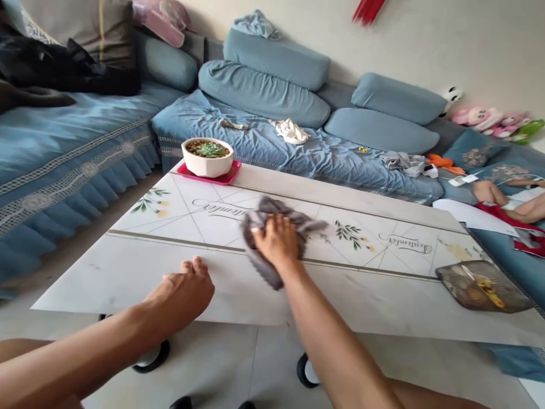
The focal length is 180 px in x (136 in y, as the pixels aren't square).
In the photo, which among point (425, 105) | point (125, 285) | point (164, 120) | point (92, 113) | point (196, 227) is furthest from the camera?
point (425, 105)

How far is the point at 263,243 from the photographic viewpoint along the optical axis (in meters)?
0.42

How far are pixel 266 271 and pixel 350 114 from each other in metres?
1.47

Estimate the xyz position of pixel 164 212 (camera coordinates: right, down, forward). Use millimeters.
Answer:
(-272, 27, 453)

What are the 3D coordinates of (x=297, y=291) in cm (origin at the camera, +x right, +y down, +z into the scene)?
(4.7, 21.9, 33.8)

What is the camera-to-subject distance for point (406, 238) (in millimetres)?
622

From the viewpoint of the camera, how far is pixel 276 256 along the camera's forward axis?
0.40 meters

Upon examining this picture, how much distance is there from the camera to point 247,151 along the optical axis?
93.9 centimetres

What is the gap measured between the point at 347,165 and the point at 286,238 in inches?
32.20

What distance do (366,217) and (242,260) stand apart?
48.8cm

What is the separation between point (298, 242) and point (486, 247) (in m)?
1.19

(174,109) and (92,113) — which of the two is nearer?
(92,113)

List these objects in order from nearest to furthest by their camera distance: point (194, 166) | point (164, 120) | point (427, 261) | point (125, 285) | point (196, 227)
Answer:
point (125, 285) → point (196, 227) → point (194, 166) → point (427, 261) → point (164, 120)

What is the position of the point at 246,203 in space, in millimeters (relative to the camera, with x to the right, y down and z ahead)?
(-78, -6, 535)

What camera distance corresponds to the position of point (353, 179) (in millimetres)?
1045

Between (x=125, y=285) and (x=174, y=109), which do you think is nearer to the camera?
(x=125, y=285)

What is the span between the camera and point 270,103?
3.672 feet

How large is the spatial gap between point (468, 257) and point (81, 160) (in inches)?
57.91

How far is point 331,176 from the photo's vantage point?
3.363ft

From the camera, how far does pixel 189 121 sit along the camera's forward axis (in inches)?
35.31

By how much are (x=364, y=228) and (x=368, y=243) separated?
7.0 cm

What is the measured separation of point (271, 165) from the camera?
1.00 meters

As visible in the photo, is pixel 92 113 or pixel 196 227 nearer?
pixel 196 227
